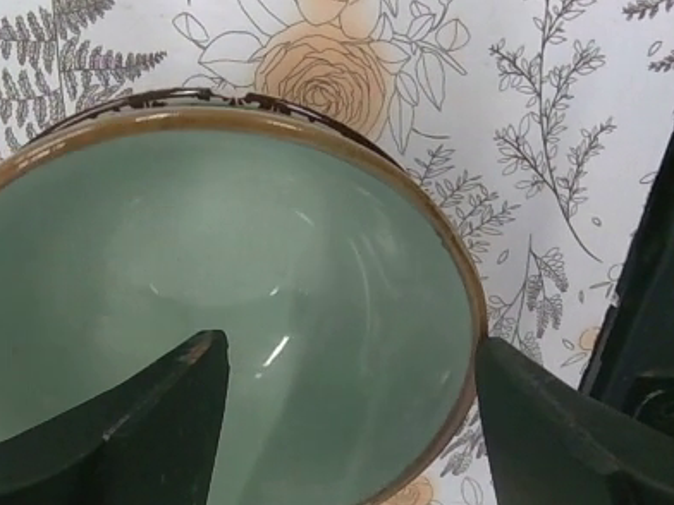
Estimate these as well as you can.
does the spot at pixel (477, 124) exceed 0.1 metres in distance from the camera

Yes.

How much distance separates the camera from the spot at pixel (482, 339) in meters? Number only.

0.144

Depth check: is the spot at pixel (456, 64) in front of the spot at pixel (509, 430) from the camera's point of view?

No.

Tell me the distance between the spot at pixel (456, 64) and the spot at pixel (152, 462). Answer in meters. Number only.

0.145

